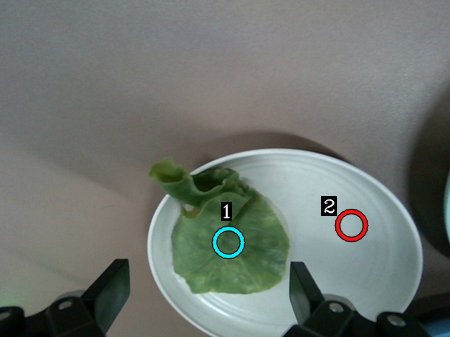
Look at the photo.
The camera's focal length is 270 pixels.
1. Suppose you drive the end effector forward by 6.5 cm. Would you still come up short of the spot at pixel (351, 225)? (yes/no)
no
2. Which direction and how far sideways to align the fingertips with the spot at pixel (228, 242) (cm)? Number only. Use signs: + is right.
+1.2
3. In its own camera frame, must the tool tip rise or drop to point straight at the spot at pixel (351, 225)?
up
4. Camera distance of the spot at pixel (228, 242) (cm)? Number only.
21.4
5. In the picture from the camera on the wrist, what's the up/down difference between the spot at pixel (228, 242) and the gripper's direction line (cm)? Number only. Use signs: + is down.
-0.2
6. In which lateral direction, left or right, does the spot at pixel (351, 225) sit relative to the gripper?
right
